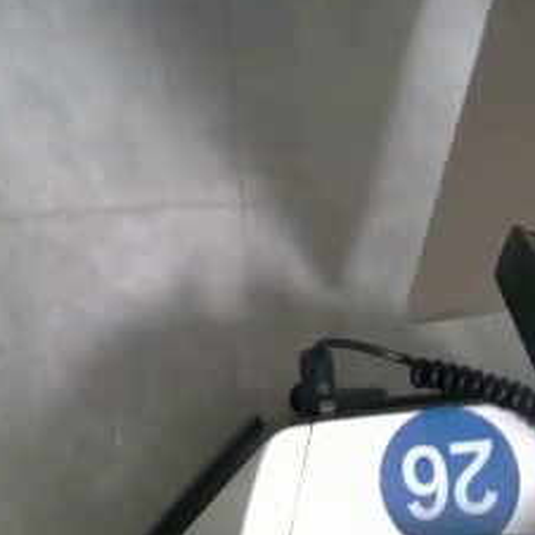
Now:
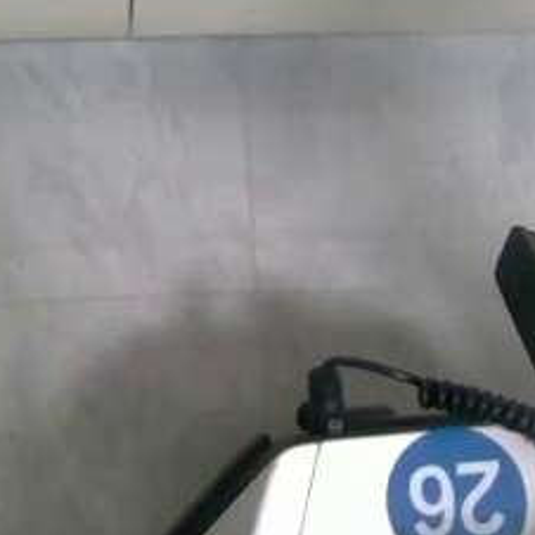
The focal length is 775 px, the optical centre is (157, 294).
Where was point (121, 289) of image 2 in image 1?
[107, 204]
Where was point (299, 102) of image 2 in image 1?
[282, 18]
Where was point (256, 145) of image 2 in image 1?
[240, 60]
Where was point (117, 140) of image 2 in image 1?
[100, 56]
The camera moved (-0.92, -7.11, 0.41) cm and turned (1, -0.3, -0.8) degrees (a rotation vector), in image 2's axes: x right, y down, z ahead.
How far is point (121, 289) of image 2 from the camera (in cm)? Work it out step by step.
Same point in image 1: (107, 204)
Lens distortion: small
Without the rotation = (107, 204) rotated by (-1, 0.3, 0.8) degrees = (112, 217)
Disparity in y = 217 − 289 = -72 px
Pixels from centre = 217 − 294 = -77 px
Depth = (focal length × move down − pixels from centre × move ahead) / disparity = (775 × (-7.11) − (-77) × 0.41) / (-72) = (-5510.25 − (-31.57)) / (-72) = -5478.68 / (-72) = 76.1 cm
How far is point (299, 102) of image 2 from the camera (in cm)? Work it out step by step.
Same point in image 1: (282, 18)
Lens distortion: small
Without the rotation = (282, 18) rotated by (-1, 0.3, 0.8) degrees = (289, 35)
Disparity in y = 35 − 102 = -67 px
Pixels from centre = 35 − 294 = -259 px
Depth = (focal length × move down − pixels from centre × move ahead) / disparity = (775 × (-7.11) − (-259) × 0.41) / (-67) = (-5510.25 − (-106.19)) / (-67) = -5404.06 / (-67) = 80.7 cm
